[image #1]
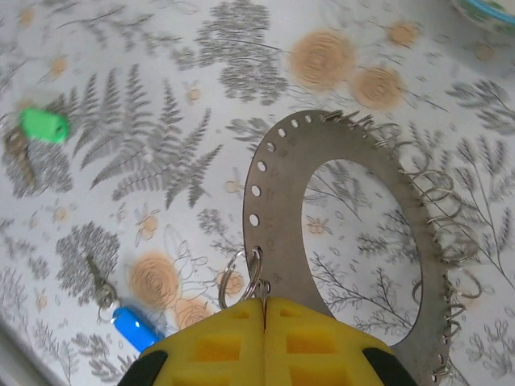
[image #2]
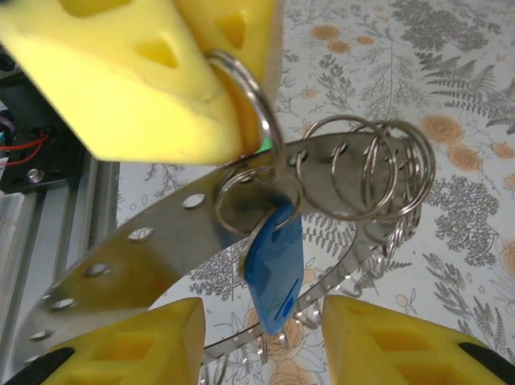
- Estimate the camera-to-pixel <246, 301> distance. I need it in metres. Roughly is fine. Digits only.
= 0.22
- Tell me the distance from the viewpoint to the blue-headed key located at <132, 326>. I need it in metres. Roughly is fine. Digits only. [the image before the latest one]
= 0.22
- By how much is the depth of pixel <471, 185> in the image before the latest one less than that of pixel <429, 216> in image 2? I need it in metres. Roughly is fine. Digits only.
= 0.07
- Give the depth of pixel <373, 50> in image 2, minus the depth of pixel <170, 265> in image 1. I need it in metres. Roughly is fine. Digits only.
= 0.17
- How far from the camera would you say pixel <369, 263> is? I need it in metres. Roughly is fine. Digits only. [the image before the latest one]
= 0.20
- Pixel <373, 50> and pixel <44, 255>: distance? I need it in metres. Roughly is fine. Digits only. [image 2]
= 0.43
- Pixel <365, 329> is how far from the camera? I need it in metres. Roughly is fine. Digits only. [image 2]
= 0.07
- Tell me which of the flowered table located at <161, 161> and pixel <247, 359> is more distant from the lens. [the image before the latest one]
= flowered table located at <161, 161>
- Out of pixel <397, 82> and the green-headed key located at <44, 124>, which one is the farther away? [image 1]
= green-headed key located at <44, 124>
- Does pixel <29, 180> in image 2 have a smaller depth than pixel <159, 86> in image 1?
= no
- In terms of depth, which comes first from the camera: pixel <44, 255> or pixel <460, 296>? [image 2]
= pixel <460, 296>
